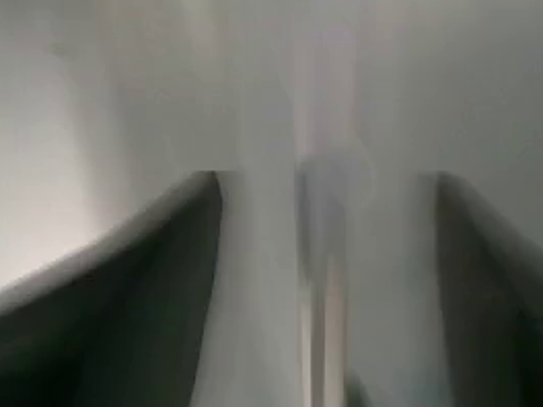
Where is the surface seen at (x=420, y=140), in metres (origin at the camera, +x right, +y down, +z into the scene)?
(0.056, -0.023, 0.297)

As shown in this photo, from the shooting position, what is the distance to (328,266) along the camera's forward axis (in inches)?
12.22

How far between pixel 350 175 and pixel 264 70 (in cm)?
5.2

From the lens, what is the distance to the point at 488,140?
11.91 inches

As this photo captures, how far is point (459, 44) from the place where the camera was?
11.19 inches

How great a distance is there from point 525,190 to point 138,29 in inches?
6.36

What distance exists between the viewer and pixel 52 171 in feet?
0.911

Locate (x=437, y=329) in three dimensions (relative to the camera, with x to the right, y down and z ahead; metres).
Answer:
(0.068, 0.051, 0.334)

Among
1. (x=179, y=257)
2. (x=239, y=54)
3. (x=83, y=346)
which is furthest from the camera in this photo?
(x=239, y=54)

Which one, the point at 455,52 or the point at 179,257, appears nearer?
the point at 179,257

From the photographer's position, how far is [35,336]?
79 millimetres

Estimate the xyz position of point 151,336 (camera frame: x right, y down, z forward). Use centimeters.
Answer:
(-1.5, 1.6, 10.5)

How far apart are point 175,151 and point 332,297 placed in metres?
0.085

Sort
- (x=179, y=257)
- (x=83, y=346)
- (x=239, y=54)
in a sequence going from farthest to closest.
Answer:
(x=239, y=54), (x=179, y=257), (x=83, y=346)

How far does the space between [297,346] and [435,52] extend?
0.413 ft

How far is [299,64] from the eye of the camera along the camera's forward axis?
27.7 centimetres

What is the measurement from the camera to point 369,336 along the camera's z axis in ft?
1.072

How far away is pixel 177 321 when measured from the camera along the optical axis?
0.121 metres

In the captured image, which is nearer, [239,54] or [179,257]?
[179,257]

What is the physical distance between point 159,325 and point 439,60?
0.203 meters

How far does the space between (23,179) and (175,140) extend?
5.1 cm

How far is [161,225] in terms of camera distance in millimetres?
116
